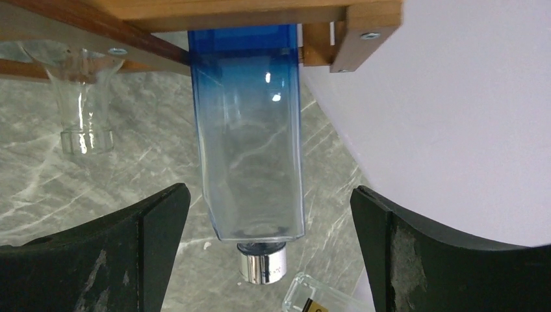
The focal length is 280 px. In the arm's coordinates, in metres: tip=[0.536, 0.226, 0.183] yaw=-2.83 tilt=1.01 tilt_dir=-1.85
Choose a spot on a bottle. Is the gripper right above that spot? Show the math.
Bottle: at (245, 56)
Spot straight below the gripper: (250, 185)
Error right in the picture ≈ -0.007 m
Error up in the picture ≈ 0.070 m
Picture right, in the arm's axes = (cos(yaw), sin(yaw)) = (cos(-2.83), sin(-2.83)) = (-0.952, -0.307)
Picture up, in the arm's axes = (-sin(yaw), cos(yaw)) = (0.307, -0.952)
Move = error right × picture right + error up × picture up = -0.007 × (-0.952, -0.307) + 0.070 × (0.307, -0.952) = (0.028, -0.064) m
Goal = tip + move = (0.536, 0.226) + (0.028, -0.064) = (0.564, 0.162) m
Distance to move = √(0.028² + (-0.064)²) = 0.070 m
Lined up (within 0.02 m)? 0.070 ≥ 0.02, so no
